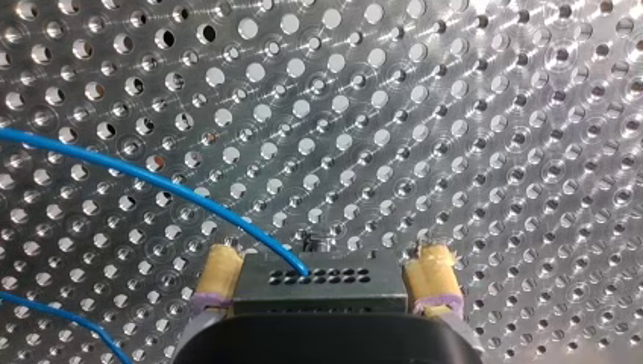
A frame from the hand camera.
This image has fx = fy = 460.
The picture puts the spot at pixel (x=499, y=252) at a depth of 0.26 metres.
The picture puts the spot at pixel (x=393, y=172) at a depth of 0.24 metres.
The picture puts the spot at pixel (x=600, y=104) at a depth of 0.23 metres.
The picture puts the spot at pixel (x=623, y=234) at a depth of 0.26 metres.
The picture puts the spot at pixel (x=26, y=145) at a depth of 0.23 metres.
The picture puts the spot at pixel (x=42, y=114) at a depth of 0.23 metres.
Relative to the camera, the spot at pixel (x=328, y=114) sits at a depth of 0.23 metres.
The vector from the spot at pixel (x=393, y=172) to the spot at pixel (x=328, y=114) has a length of 0.05 metres.
